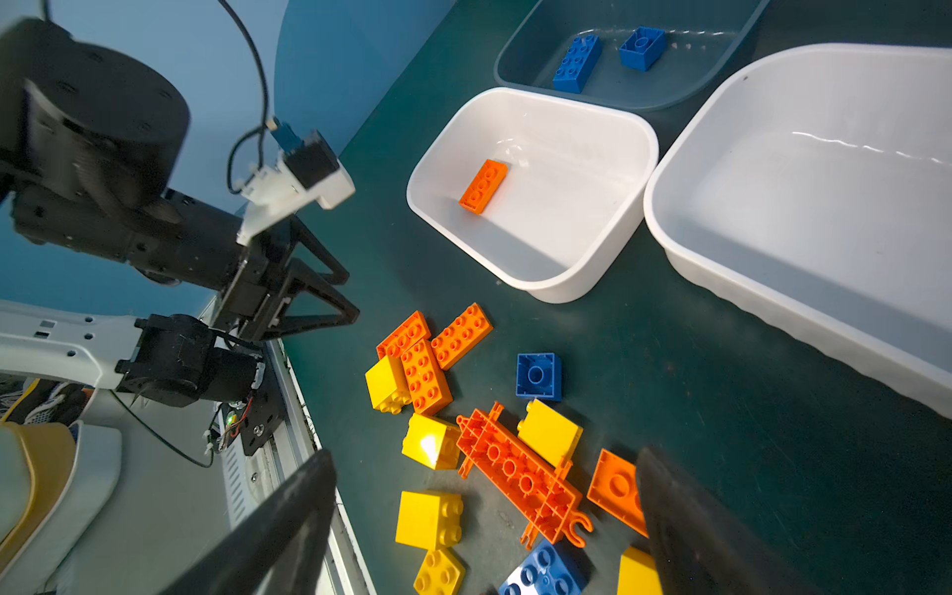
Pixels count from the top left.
- If a second camera were placed far out along the first camera's view direction, facing back at it, which object would it see as closer, the small yellow square plastic brick located at (428, 523) or the small blue brick located at (583, 54)? Return JSON.
- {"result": "the small blue brick"}
- Suppose a laser rangefinder on the camera measures both. Which reflection returns sooner, the small blue brick located at (583, 54) or the small yellow square plastic brick located at (428, 523)? Return JSON.
- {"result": "the small yellow square plastic brick"}
